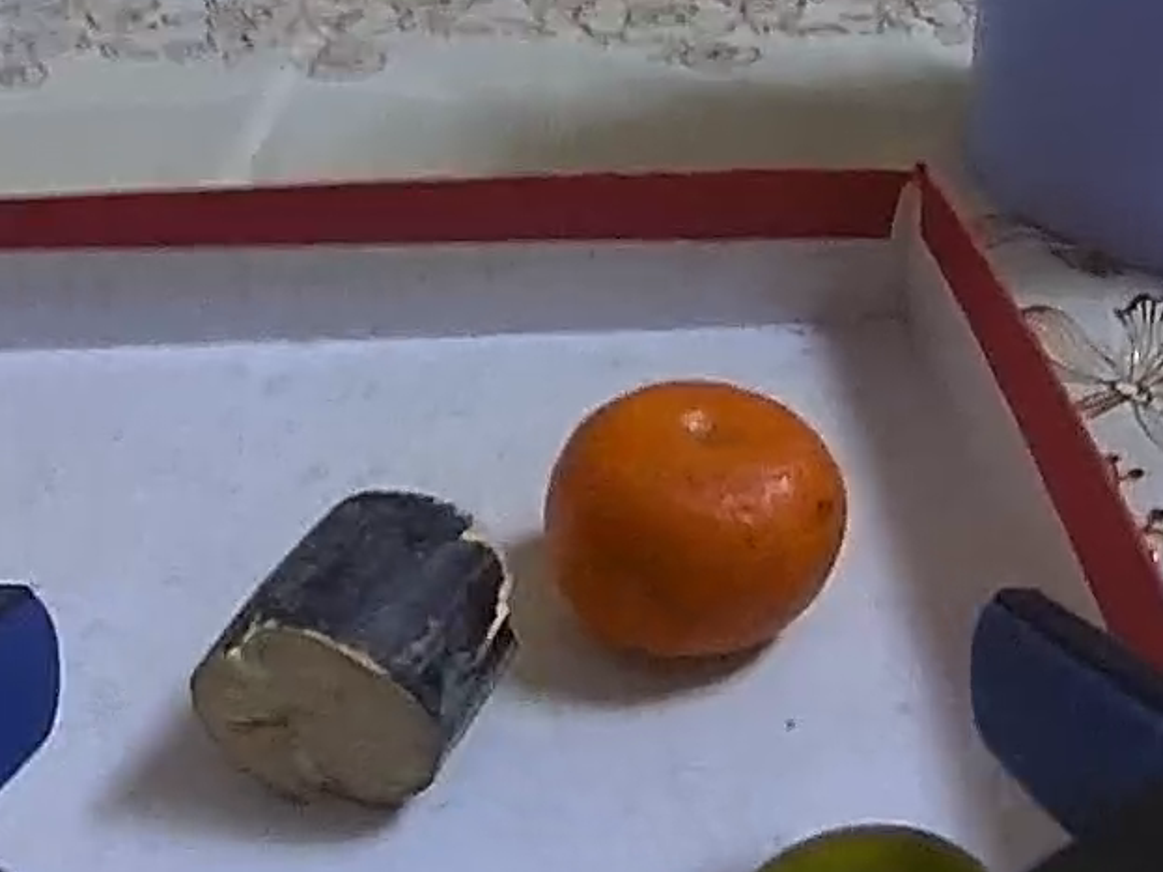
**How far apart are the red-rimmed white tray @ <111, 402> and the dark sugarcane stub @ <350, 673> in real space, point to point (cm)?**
About 12.6 cm.

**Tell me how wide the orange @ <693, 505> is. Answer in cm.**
About 4.3 cm.

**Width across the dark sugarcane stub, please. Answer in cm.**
About 3.2 cm.

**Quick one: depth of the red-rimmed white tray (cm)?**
About 27.4 cm.

